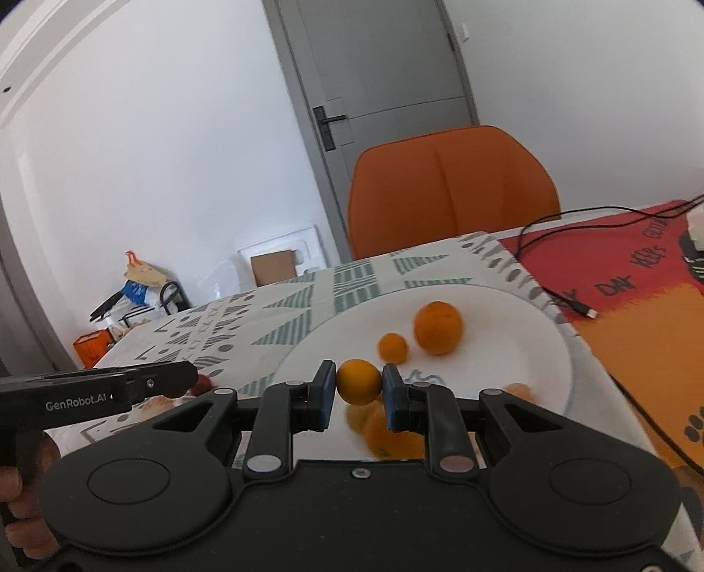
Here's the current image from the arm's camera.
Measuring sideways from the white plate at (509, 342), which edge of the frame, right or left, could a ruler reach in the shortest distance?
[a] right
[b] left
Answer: a
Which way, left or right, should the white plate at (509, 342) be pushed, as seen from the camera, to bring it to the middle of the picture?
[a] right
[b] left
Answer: b
